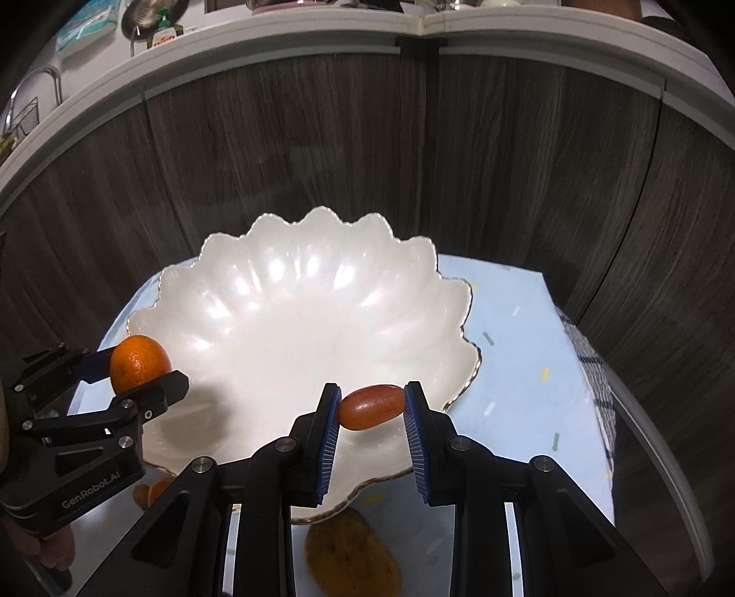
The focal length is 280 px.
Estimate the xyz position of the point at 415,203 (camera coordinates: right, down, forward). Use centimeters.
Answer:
(8.9, -22.8, 53.8)

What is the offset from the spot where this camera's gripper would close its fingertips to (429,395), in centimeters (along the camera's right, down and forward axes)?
(3.5, 1.4, 4.3)

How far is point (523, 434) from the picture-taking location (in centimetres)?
17.9

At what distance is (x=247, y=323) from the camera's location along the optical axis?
26.0 centimetres

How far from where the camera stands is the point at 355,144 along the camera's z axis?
0.402 meters

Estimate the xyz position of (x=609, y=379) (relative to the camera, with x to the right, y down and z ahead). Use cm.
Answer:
(30.2, 8.0, 25.8)

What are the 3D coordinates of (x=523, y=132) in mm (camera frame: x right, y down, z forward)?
(187, -227, 256)

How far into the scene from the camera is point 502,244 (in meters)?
0.378

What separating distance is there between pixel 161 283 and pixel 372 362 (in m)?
0.214

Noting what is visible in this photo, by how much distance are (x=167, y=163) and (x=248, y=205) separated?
15.4cm

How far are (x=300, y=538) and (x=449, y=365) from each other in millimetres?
153

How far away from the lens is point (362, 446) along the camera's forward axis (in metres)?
0.172

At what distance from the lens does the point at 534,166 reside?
0.269 metres

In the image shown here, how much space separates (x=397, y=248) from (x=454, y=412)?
149mm

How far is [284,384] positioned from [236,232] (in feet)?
1.029

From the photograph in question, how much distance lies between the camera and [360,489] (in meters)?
0.118

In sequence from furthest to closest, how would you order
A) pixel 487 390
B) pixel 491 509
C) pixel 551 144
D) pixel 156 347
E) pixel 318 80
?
pixel 318 80 > pixel 551 144 > pixel 487 390 > pixel 156 347 > pixel 491 509

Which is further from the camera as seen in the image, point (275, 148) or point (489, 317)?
point (275, 148)

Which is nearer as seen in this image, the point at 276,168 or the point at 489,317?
the point at 489,317

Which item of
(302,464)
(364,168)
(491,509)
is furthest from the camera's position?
(364,168)

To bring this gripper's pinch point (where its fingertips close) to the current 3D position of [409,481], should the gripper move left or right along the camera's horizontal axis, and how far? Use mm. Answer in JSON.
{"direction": "right", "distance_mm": 24}

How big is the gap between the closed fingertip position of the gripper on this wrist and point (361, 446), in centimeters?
6.5

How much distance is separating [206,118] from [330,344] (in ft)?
1.163

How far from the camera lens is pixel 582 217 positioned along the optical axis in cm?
23.8

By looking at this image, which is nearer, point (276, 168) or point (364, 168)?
point (276, 168)

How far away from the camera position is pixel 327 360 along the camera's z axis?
231mm

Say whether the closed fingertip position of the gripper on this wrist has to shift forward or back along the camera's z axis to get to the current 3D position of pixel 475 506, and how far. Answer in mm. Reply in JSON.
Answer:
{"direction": "back", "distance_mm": 80}
